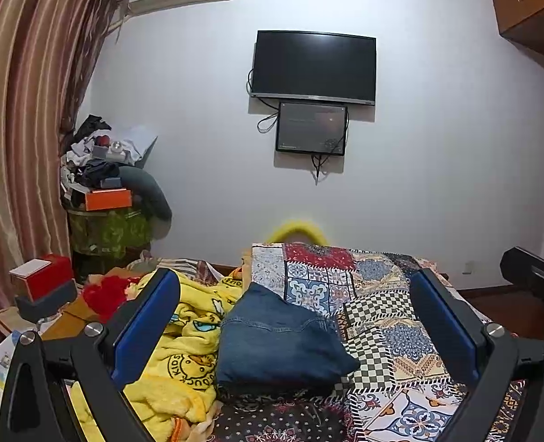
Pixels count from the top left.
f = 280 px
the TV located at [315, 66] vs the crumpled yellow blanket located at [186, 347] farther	the TV
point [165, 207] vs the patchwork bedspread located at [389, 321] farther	point [165, 207]
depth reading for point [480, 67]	1.26 m
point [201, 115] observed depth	1.57 m
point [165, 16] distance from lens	1.44 m
